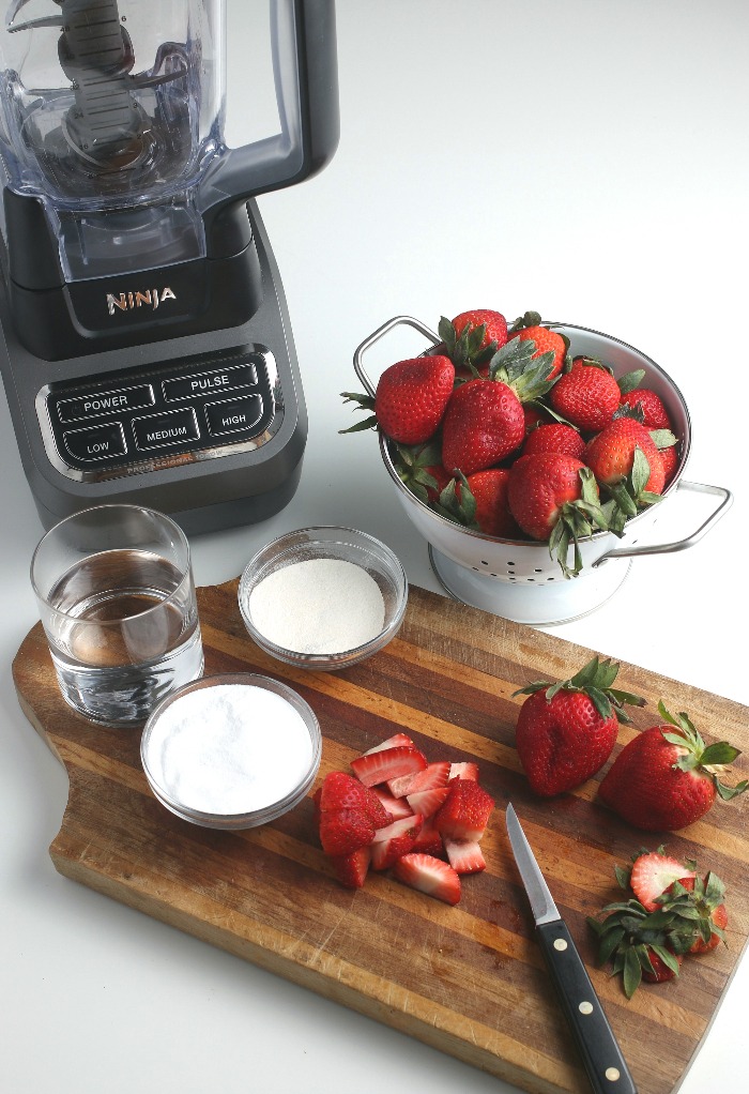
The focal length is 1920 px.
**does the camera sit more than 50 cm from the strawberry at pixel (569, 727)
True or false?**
True

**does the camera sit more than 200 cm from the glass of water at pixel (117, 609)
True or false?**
False

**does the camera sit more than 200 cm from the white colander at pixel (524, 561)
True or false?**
False

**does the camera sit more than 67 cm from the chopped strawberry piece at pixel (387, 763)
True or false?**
True

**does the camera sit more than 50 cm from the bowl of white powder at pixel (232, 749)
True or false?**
True

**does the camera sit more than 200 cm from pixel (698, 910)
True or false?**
False

